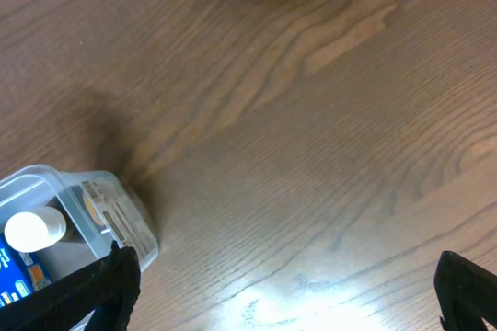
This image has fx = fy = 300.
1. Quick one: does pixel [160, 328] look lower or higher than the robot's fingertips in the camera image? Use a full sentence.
Pixel [160, 328] is lower in the camera image.
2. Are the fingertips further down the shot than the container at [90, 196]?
Yes.
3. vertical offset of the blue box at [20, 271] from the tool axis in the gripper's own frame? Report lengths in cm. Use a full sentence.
The gripper's vertical error to the blue box at [20, 271], expressed in its own frame, is 15.0 centimetres down.
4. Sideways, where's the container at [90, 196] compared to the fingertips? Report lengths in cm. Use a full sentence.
Seen from the wrist camera, the container is offset from the fingertips by 16.9 centimetres left.
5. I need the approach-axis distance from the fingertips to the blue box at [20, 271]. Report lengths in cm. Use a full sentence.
Projected onto the approach axis, the distance from the fingertips to the blue box comes to 15.1 centimetres.
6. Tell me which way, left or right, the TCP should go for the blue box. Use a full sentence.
Compared with the jaws, the blue box is off to the left.
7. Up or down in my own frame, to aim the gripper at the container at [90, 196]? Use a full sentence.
For pointing at the container at [90, 196], the required vertical shift in gripper coordinates is down.
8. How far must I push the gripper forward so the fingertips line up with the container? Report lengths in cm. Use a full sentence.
Only counting the approach direction, the container is forward of the fingertip plane by 14.5 centimetres.
